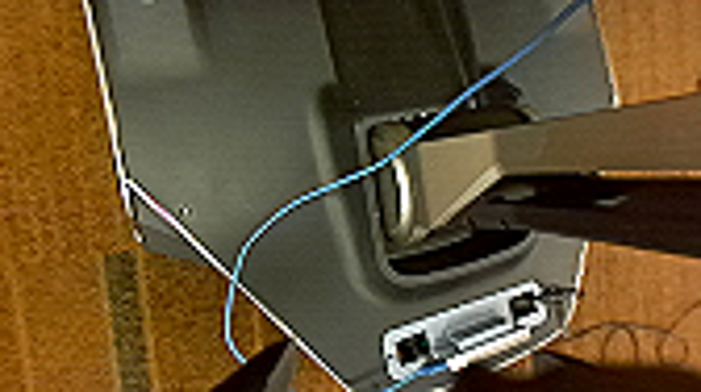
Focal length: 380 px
the point at column 185, row 360 depth from viewpoint:
25.2 inches.
camera range to the point at column 256, row 39:
15.1 inches.
the point at column 419, row 168 depth value:
12.2 inches.
